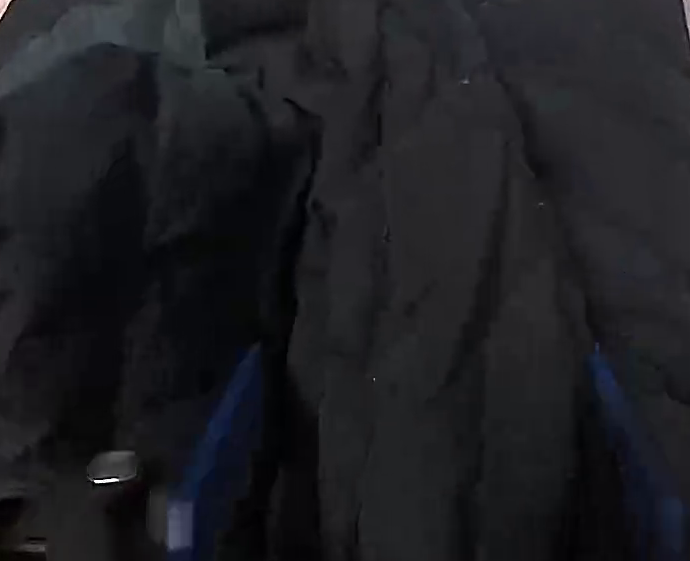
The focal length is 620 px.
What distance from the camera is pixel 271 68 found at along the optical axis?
16.1cm

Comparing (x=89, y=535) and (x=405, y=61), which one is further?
(x=405, y=61)

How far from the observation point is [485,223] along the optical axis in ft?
0.42

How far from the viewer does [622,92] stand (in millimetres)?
137

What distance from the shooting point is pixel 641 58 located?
0.449 ft

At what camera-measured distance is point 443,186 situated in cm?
13.4

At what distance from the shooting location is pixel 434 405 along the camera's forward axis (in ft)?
0.39

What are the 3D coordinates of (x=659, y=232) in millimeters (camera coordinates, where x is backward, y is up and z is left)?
(-127, 10, -72)

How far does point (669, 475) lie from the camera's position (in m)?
0.08

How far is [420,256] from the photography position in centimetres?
13.0

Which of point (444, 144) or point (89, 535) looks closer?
point (89, 535)

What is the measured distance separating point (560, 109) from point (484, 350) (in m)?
0.07

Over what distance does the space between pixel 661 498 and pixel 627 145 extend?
0.297ft

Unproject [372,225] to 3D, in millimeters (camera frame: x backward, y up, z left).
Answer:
(-139, 13, -6)

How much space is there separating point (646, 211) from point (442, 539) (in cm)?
8.6

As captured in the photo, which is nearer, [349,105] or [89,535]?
[89,535]

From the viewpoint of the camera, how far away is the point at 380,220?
5.46 inches

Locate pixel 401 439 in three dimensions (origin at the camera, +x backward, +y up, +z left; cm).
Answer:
(-11.7, -3.1, -1.0)

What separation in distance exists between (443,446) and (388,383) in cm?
1.7

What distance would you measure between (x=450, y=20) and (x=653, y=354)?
0.10 meters

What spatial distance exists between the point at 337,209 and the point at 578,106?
0.07 meters
